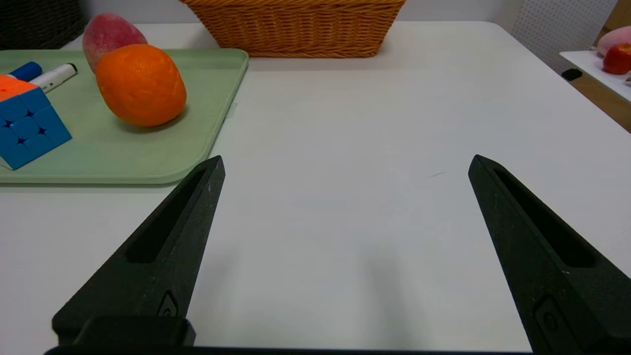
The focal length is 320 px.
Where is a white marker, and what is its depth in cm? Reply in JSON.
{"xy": [49, 80], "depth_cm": 37.6}
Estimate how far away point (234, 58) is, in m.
0.44
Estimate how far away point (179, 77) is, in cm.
31.2
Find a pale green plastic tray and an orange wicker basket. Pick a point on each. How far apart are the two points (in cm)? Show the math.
Pale green plastic tray: pixel (117, 153), depth ≈ 29.0 cm
Orange wicker basket: pixel (316, 28), depth ≈ 41.5 cm
Offset in the image plane ≈ 25.0 cm
Depth offset = 41.5 - 29.0 = 12.5 cm
Total distance = √(offset in the image plane² + depth offset²) = √(25.0² + 12.5²) = 28.0 cm
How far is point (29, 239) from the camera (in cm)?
22.1
